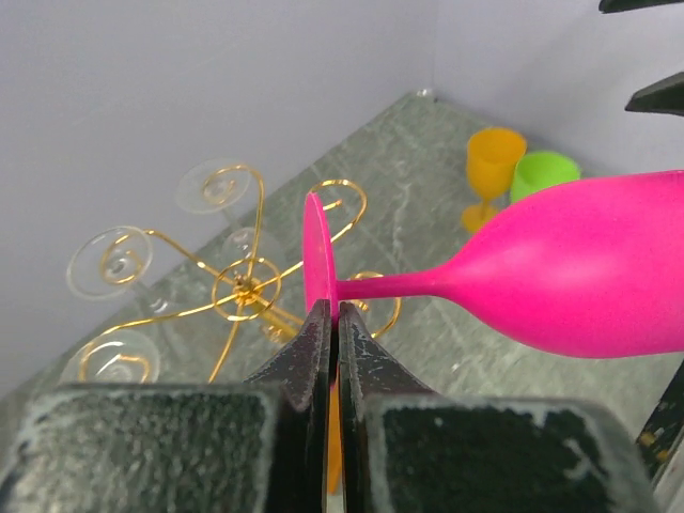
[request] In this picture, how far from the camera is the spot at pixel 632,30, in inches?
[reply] The camera is 25.0 inches from the spot at pixel 632,30.
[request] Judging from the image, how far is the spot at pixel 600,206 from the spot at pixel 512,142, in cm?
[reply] Around 53.3 centimetres, point to point.
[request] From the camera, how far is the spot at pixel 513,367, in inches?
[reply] It's roughly 23.3 inches from the lens.
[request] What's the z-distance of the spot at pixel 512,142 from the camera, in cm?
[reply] 63.6 centimetres or so.
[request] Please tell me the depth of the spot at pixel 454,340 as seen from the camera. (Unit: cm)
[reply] I'd estimate 62.4 centimetres.
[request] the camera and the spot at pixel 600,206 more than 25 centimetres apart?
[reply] nope
